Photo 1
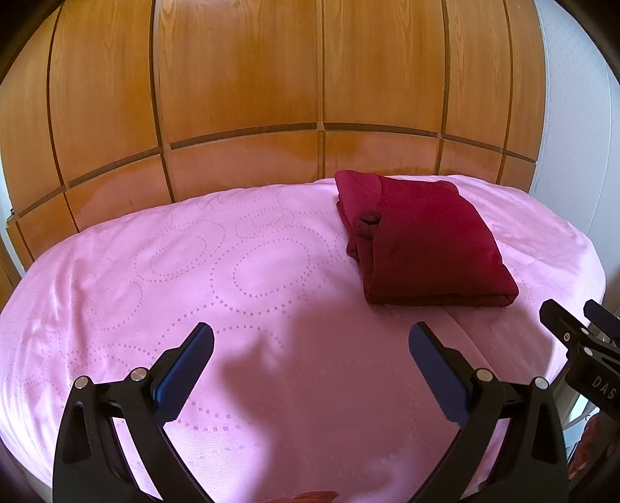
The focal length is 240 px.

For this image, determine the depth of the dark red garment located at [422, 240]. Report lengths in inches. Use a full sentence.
The scene depth at the dark red garment located at [422, 240] is 9.2 inches.
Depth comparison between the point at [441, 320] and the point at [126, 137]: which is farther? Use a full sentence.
Of the point at [441, 320] and the point at [126, 137], the one with the larger depth is the point at [126, 137].
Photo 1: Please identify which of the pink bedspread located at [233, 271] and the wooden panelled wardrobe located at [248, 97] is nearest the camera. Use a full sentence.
Out of the pink bedspread located at [233, 271] and the wooden panelled wardrobe located at [248, 97], closest to the camera is the pink bedspread.
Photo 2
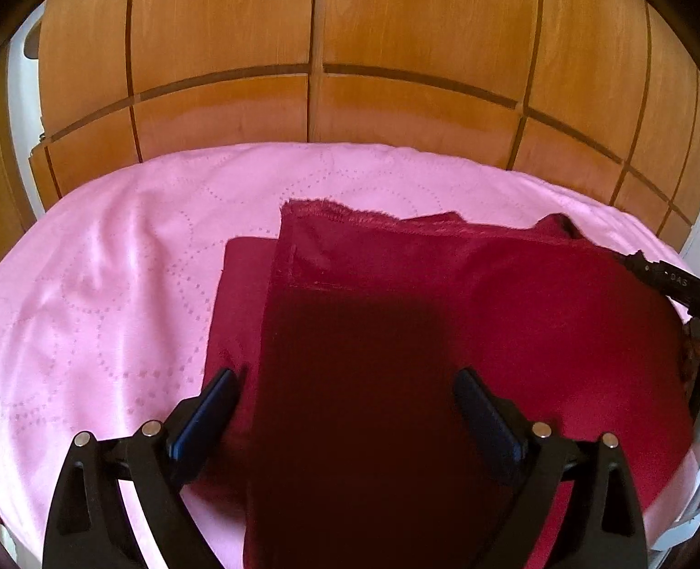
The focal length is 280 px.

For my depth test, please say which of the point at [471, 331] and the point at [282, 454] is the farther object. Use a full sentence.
Given the point at [471, 331] and the point at [282, 454], the farther one from the lens is the point at [471, 331].
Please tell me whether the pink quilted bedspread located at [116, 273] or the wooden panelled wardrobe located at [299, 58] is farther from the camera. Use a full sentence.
Between the pink quilted bedspread located at [116, 273] and the wooden panelled wardrobe located at [299, 58], the more distant from the lens is the wooden panelled wardrobe.
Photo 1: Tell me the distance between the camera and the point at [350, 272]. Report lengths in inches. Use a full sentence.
The point at [350, 272] is at a depth of 11.1 inches.
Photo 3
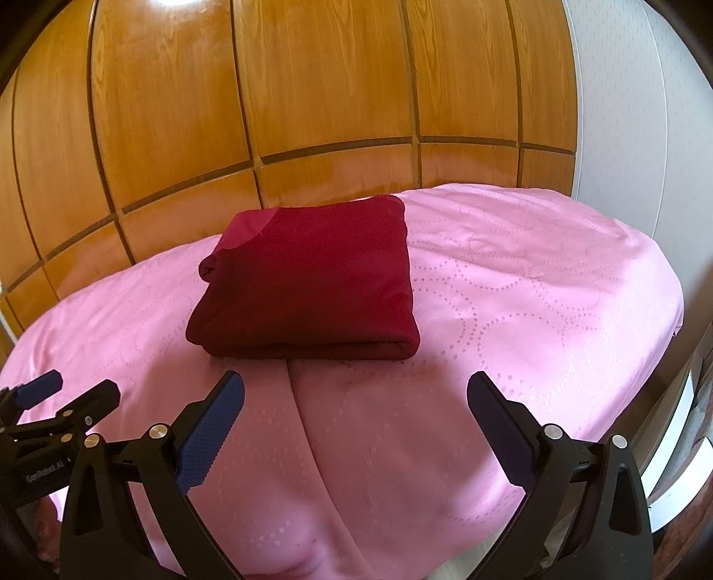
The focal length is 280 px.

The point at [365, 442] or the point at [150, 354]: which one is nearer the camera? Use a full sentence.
Of the point at [365, 442] and the point at [150, 354], nearest the camera position is the point at [365, 442].
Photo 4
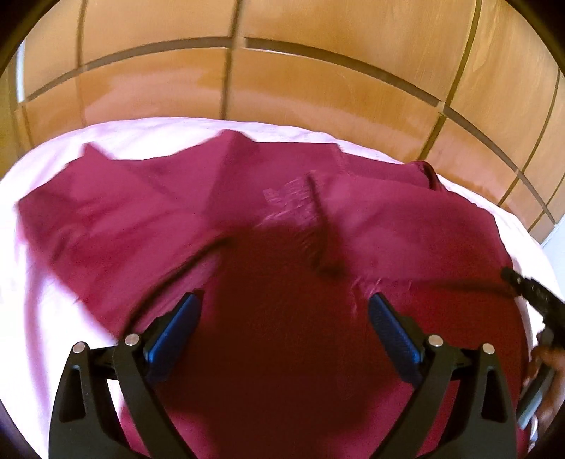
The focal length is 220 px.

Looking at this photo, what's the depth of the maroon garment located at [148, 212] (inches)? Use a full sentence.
The z-distance from the camera to the maroon garment located at [148, 212] is 5.4 inches.
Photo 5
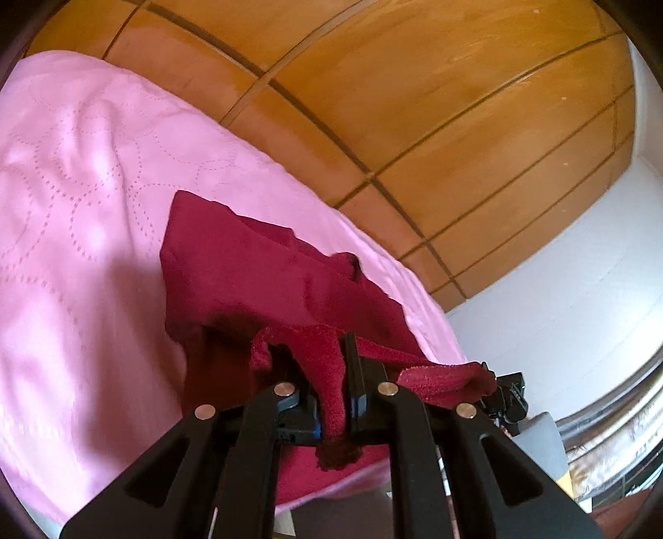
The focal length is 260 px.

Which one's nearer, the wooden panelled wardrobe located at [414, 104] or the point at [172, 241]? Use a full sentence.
Between the wooden panelled wardrobe located at [414, 104] and the point at [172, 241], the one closer to the camera is the point at [172, 241].
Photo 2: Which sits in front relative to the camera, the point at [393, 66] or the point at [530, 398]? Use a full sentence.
For the point at [393, 66] versus the point at [530, 398], closer to the camera is the point at [530, 398].
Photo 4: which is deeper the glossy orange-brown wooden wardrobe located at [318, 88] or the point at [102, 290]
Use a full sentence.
Between the glossy orange-brown wooden wardrobe located at [318, 88] and the point at [102, 290], the greater distance from the camera belongs to the glossy orange-brown wooden wardrobe located at [318, 88].
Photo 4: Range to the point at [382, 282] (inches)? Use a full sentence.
The point at [382, 282] has a depth from the camera of 5.9 inches.
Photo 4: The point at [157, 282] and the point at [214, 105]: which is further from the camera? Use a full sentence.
Of the point at [157, 282] and the point at [214, 105], the more distant from the viewpoint is the point at [214, 105].
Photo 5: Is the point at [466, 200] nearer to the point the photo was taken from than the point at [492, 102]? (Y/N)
N.
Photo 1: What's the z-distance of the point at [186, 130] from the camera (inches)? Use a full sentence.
The point at [186, 130] has a depth from the camera of 17.2 inches.
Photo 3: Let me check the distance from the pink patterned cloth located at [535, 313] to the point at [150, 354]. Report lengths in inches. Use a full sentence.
The distance of the pink patterned cloth located at [535, 313] from the point at [150, 354] is about 17.9 inches.
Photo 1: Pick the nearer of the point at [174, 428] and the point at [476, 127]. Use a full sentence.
Of the point at [174, 428] and the point at [476, 127], the camera is closer to the point at [174, 428].
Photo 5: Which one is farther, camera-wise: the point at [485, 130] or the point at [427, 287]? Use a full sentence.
Checking the point at [485, 130] against the point at [427, 287], the farther from the camera turns out to be the point at [427, 287].
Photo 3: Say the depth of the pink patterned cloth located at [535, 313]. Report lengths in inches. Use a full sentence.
The pink patterned cloth located at [535, 313] sits 10.4 inches from the camera.
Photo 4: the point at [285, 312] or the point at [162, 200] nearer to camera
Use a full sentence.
Between the point at [285, 312] and the point at [162, 200], the lens is nearest to the point at [285, 312].
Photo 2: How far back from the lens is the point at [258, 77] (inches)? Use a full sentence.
The camera sees the point at [258, 77] at a depth of 13.8 inches.
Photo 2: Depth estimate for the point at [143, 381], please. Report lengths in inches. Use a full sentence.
The distance between the lens and the point at [143, 381] is 4.4 inches.
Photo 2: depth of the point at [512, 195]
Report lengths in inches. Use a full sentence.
The distance between the lens and the point at [512, 195] is 12.6 inches.
